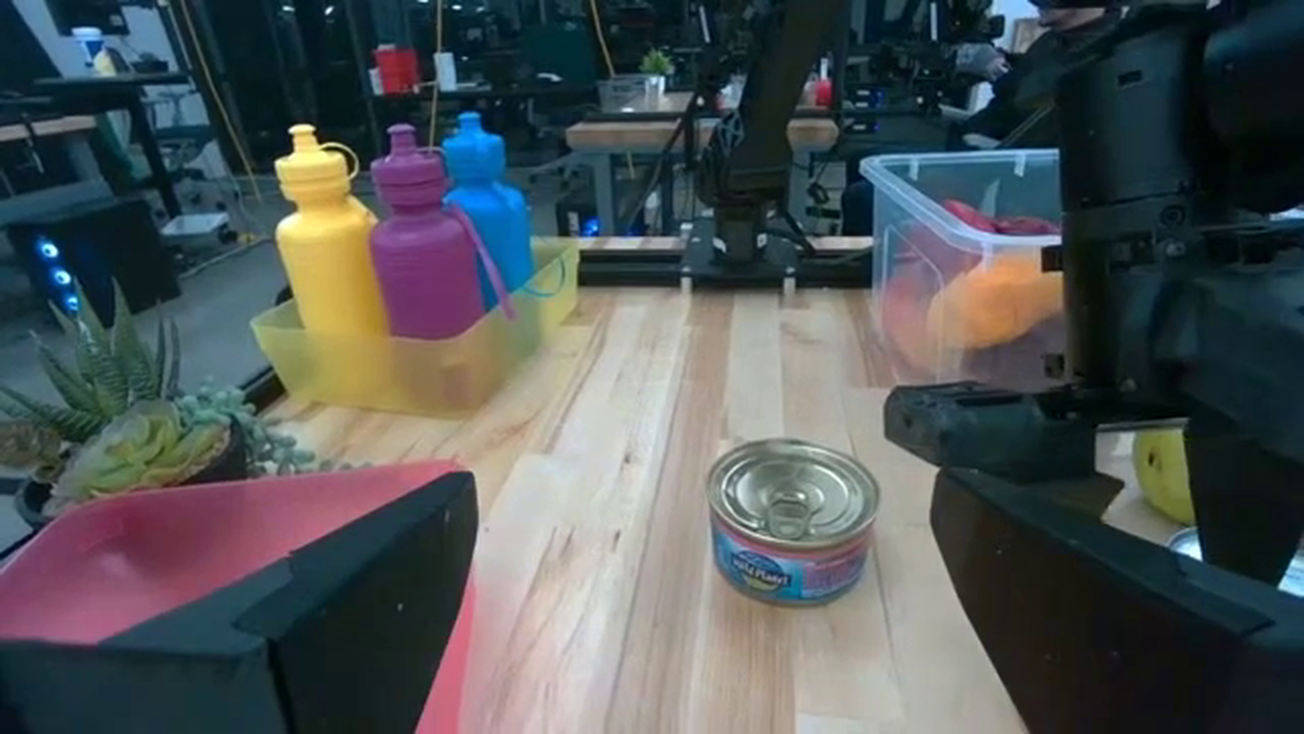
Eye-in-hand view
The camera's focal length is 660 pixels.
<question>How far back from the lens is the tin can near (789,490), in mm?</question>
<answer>338 millimeters</answer>
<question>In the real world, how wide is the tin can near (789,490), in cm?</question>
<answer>7.9 centimeters</answer>
